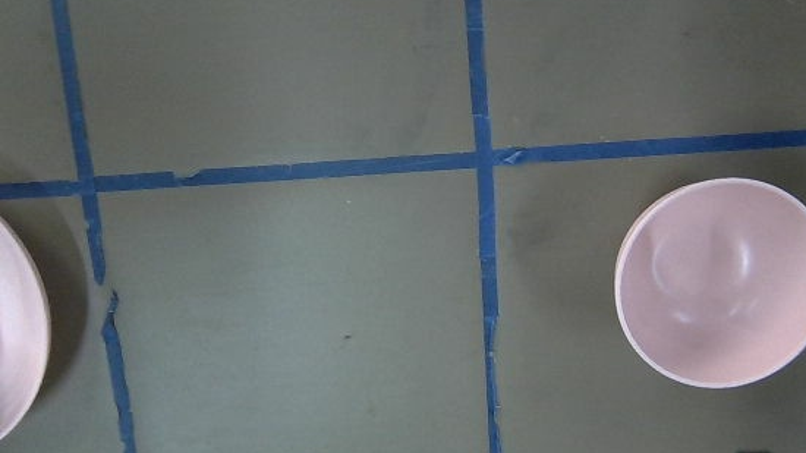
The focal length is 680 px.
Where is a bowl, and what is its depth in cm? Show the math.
Pixel: (724, 267)
Opposite edges: (723, 179), (723, 387)
Size in the image = 387 - 179 = 208 px
True size ≈ 11.7 cm
Distance from the camera = focal length * true size / size in the image = 680 * 11.7 / 208 = 38.2 cm
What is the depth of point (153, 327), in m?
0.43
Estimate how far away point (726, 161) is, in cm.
41.2
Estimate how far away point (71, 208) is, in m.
0.41
